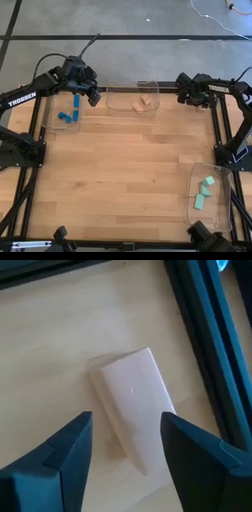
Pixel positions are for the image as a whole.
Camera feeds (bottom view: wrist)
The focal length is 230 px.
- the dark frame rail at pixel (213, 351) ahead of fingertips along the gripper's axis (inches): 2.3
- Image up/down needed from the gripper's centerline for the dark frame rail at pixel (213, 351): up
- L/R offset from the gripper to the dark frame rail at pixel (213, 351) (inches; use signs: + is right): +2.5
